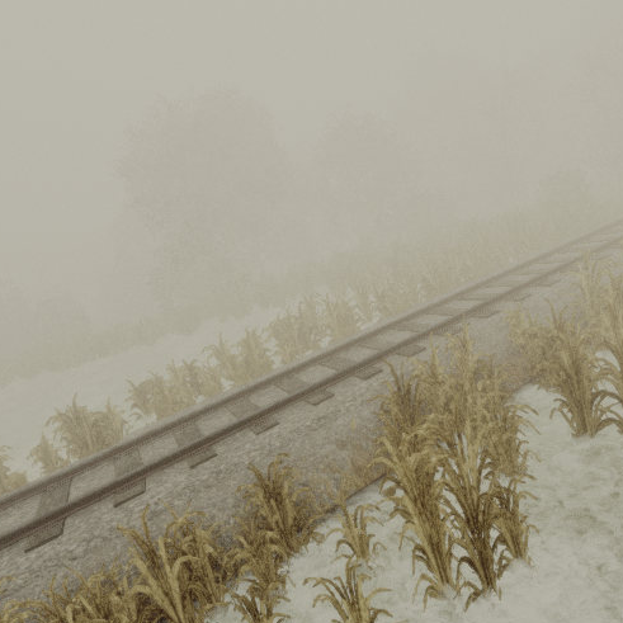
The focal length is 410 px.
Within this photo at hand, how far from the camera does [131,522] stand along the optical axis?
593cm

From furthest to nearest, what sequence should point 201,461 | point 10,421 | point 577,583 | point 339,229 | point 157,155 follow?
point 339,229 → point 157,155 → point 10,421 → point 201,461 → point 577,583

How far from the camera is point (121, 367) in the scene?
22878 millimetres

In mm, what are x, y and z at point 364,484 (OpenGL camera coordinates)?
(802, -2605, -6138)

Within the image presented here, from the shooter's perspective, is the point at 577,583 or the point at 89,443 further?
the point at 89,443

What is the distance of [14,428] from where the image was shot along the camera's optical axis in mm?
17216

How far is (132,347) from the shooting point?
26772mm

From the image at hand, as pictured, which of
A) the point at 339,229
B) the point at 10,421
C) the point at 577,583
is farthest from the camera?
the point at 339,229

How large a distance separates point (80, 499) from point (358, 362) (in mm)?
5568

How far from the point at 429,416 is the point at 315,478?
2067 millimetres

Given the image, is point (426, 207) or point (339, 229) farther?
point (339, 229)

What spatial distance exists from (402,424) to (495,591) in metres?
1.90

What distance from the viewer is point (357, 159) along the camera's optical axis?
106 feet

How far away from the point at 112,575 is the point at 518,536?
14.2 ft

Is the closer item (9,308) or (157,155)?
(157,155)

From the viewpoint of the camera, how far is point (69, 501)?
6381mm

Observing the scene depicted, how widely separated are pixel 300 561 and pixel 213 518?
131 centimetres

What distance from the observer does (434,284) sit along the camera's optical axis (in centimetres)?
1482

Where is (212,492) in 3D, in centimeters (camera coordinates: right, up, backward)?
(-152, -277, -617)

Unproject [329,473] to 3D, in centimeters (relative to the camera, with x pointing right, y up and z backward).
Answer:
(27, -246, -616)
